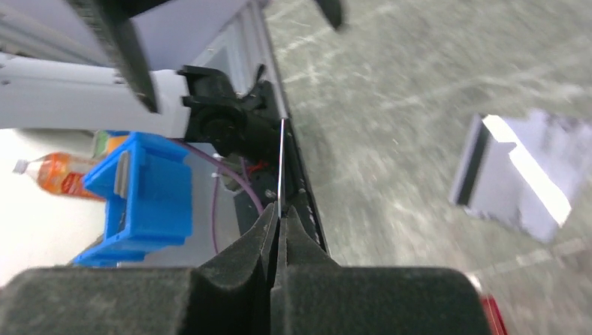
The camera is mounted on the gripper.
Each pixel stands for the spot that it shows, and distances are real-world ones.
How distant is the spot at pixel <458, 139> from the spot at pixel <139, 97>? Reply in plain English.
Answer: roughly 284 millimeters
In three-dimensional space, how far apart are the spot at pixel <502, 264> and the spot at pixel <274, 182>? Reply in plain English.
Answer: Just about 274 millimeters.
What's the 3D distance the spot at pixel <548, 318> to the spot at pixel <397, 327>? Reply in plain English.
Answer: Somewhere around 295 millimeters.
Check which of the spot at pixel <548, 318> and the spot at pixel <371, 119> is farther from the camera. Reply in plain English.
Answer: The spot at pixel <371, 119> is the farther one.
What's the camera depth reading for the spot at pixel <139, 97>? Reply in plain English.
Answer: Its depth is about 137 millimeters.
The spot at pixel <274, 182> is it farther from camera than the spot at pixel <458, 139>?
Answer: yes
